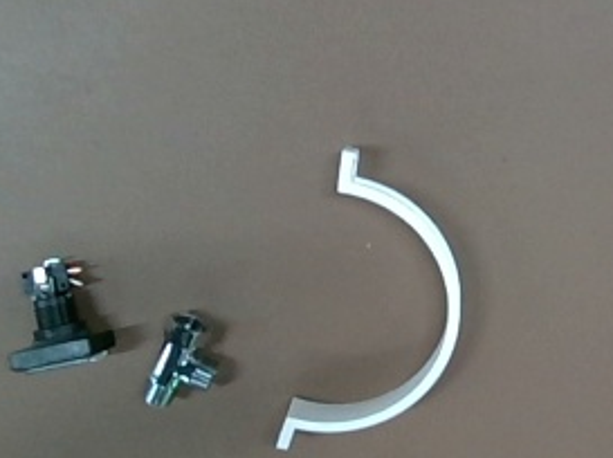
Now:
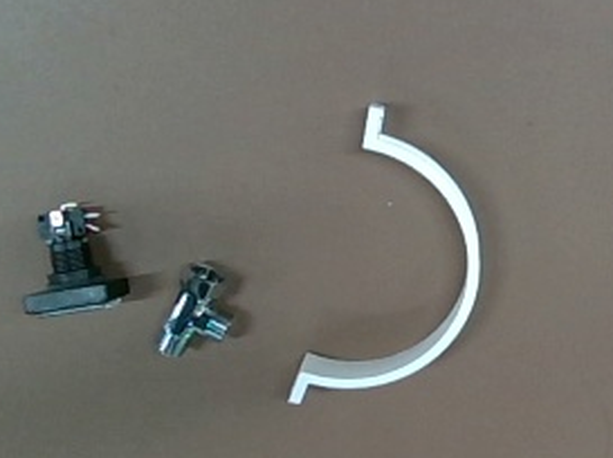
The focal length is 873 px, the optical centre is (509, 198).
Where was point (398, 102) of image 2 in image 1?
[371, 144]
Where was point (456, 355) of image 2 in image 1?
[442, 394]
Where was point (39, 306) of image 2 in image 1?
[25, 363]
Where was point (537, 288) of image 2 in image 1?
[520, 323]
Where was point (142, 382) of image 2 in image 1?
[131, 434]
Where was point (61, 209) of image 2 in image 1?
[44, 266]
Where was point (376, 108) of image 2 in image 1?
[349, 152]
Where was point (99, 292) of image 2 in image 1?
[84, 346]
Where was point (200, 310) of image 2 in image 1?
[185, 360]
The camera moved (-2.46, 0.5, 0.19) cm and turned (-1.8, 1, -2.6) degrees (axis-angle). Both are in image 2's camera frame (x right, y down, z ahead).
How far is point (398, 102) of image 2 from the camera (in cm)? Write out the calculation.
In image 1: (371, 144)
Lens distortion: small
Corrected for the turn = (371, 144) rotated by (1.8, -1, 2.6) degrees = (358, 110)
Parallax in x = 358 - 398 = -40 px
Pixels from centre = 358 - 509 = -151 px
Depth = (focal length * move right - pixels from centre * move ahead) / parallax = (873 * (-2.46) - (-151) * 0.19) / (-40) = (-2147.58 - (-28.69)) / (-40) = -2118.89 / (-40) = 53.0 cm
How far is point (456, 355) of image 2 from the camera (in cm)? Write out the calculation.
In image 1: (442, 394)
Lens distortion: small
Corrected for the turn = (442, 394) rotated by (1.8, -1, 2.6) degrees = (419, 362)
Parallax in x = 419 - 456 = -37 px
Pixels from centre = 419 - 509 = -90 px
Depth = (focal length * move right - pixels from centre * move ahead) / parallax = (873 * (-2.46) - (-90) * 0.19) / (-37) = (-2147.58 - (-17.1)) / (-37) = -2130.48 / (-37) = 57.6 cm
